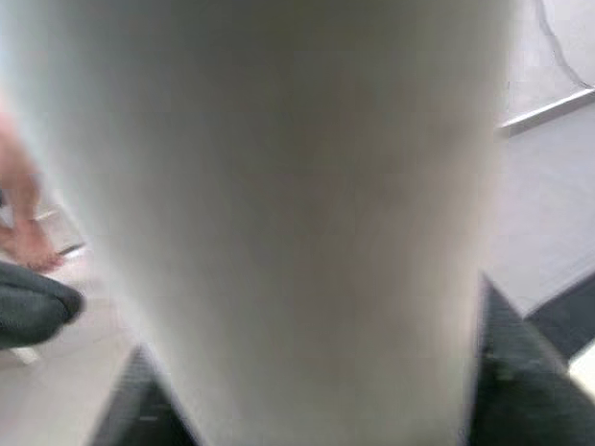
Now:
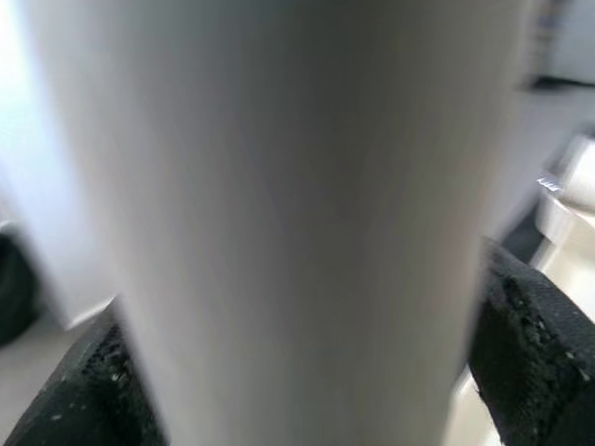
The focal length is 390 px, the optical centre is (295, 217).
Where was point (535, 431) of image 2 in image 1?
on the gripper
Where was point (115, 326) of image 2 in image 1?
on the gripper
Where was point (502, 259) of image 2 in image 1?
on the gripper
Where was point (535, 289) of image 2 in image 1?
on the gripper
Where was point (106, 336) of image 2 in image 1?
on the gripper
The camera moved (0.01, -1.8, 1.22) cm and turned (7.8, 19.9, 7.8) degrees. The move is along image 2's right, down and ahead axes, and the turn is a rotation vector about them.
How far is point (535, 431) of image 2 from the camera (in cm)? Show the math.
Same point in image 1: it moves with the camera, so can't triangulate
Depth ~ 6.3 cm
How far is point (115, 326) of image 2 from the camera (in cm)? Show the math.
Same point in image 1: it moves with the camera, so can't triangulate
Depth ~ 6.7 cm
